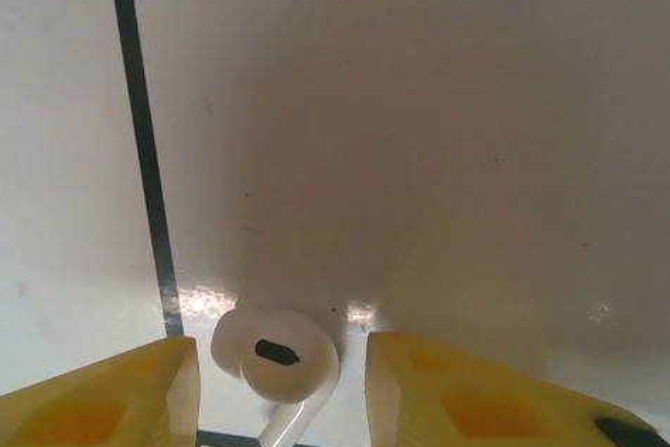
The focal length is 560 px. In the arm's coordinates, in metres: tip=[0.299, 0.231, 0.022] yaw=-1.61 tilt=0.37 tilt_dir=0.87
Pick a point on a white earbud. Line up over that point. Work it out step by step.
White earbud: at (276, 362)
Where the gripper would land: (283, 360)
Gap right in the image ≈ -0.002 m
Gap up in the image ≈ 0.000 m
Image right, in the arm's axes = (cos(yaw), sin(yaw)) = (cos(-1.61), sin(-1.61)) = (-0.039, -0.999)
Image up, in the arm's axes = (-sin(yaw), cos(yaw)) = (0.999, -0.039)
Move = gap right * image right + gap up * image up = -0.002 * (-0.039, -0.999) + 0.000 * (0.999, -0.039) = (0.000, 0.002) m
Target = tip + move = (0.299, 0.231) + (0.000, 0.002) = (0.299, 0.233) m
Length of the move = sqrt(0.000^2 + 0.002^2) = 0.002 m
Lined up to begin with (within 0.02 m)? 0.002 < 0.02, so yes
